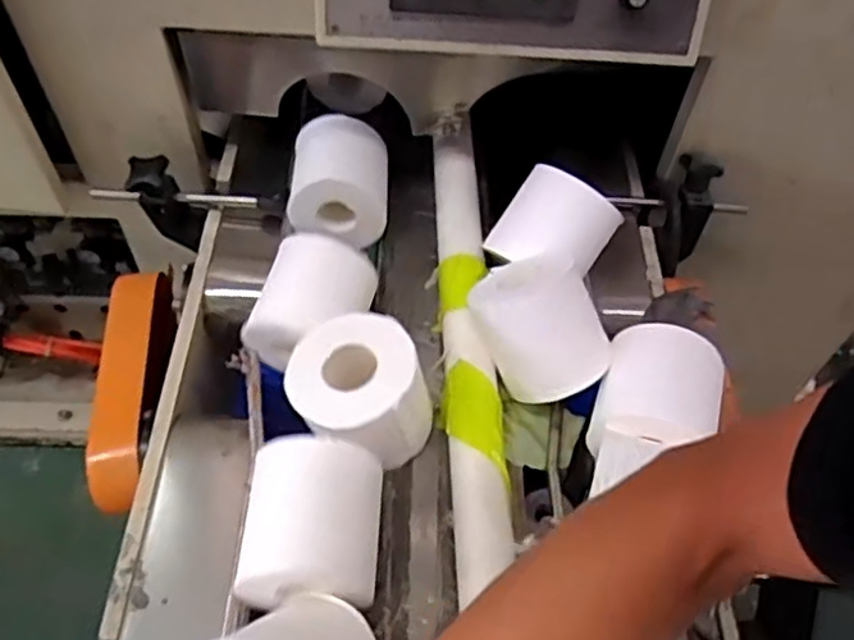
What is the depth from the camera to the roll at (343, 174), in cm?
81.1
